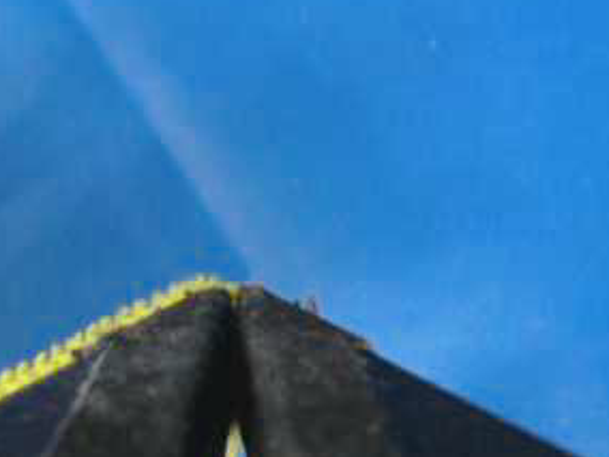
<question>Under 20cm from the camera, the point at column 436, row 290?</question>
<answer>No.</answer>
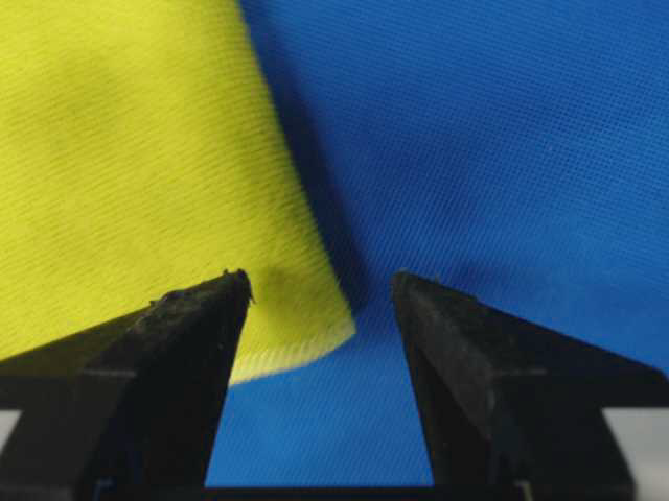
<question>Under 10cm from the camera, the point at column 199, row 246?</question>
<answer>No.</answer>
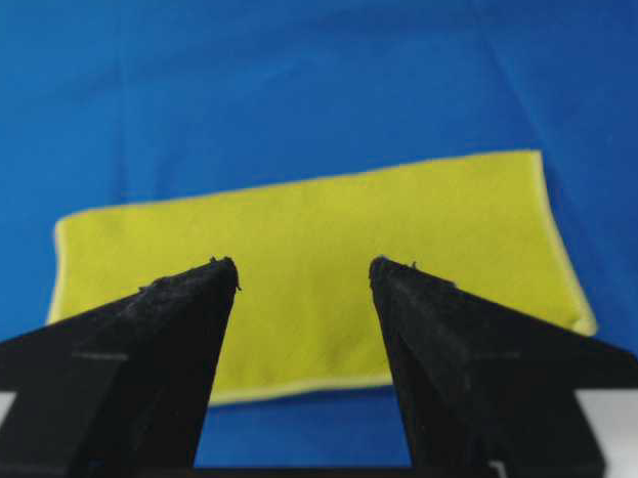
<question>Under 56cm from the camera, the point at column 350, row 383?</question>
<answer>Yes.</answer>
